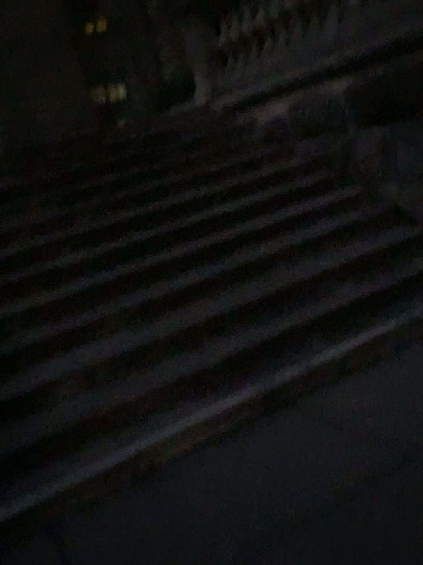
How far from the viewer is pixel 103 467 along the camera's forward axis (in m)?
2.84

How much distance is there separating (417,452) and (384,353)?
108cm

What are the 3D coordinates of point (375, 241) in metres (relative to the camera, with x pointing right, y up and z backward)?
(1.16, 0.29, -4.35)

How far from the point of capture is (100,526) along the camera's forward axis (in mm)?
2526

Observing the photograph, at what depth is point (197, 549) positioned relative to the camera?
2216 millimetres

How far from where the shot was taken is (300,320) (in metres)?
3.67

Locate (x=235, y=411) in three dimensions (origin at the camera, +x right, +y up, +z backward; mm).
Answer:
(122, -654, -3142)

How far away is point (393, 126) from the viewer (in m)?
4.65

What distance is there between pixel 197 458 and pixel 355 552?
1.01 meters

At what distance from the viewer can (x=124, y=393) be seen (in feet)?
10.6

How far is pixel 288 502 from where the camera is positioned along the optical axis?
2.34 metres

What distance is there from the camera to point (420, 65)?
13.6 ft

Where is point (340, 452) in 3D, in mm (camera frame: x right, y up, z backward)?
(542, -710, -2580)

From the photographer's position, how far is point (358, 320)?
378cm
